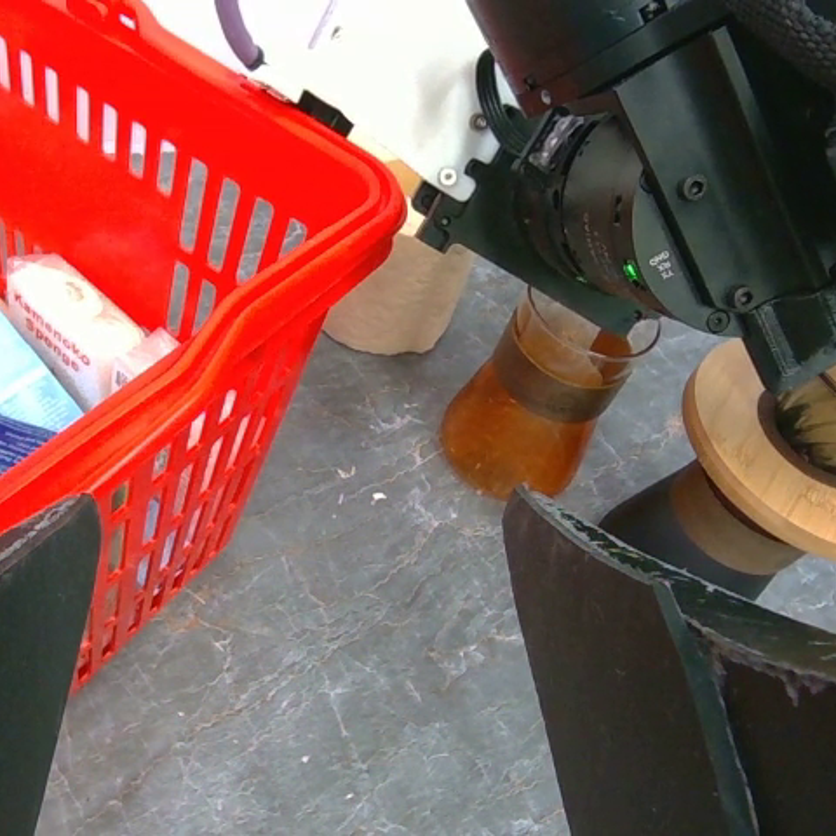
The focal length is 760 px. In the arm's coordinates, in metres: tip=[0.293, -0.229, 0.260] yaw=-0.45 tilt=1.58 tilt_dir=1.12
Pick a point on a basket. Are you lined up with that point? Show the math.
Basket: pixel (35, 129)
Where the gripper would land, going straight down: (223, 809)
Error right in the image ~ -0.108 m
Error up in the image ~ 0.226 m
Image right, in the arm's axes = (cos(yaw), sin(yaw)) = (cos(-0.45), sin(-0.45)) = (0.900, -0.435)
Image up, in the arm's axes = (-sin(yaw), cos(yaw)) = (0.435, 0.900)
Move = error right * image right + error up * image up = -0.108 * (0.900, -0.435) + 0.226 * (0.435, 0.900) = (0.001, 0.250) m
New position = tip + move = (0.293, -0.229) + (0.001, 0.250) = (0.294, 0.021) m
Distance to move = sqrt(0.001**2 + 0.250**2) = 0.250 m
Lined up (within 0.02 m)? 0.250 >= 0.02, so no
